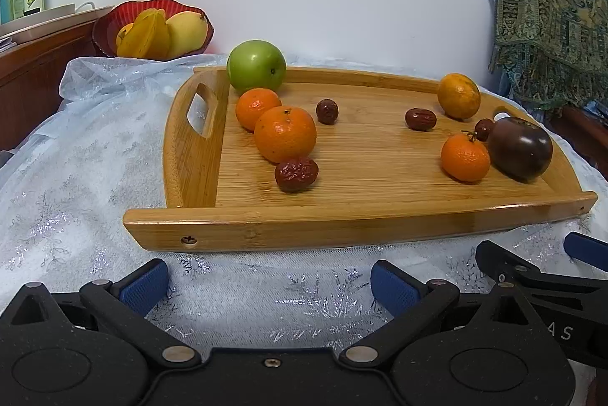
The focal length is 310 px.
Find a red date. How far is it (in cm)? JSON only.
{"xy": [296, 174], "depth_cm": 18.0}
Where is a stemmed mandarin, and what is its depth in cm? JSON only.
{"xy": [465, 157], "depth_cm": 19.3}
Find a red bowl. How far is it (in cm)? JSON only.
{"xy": [106, 31], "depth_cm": 45.2}
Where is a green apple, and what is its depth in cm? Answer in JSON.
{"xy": [257, 65], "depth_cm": 27.5}
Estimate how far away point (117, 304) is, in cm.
7.8
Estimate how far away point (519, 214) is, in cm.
16.2
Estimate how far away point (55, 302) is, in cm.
7.2
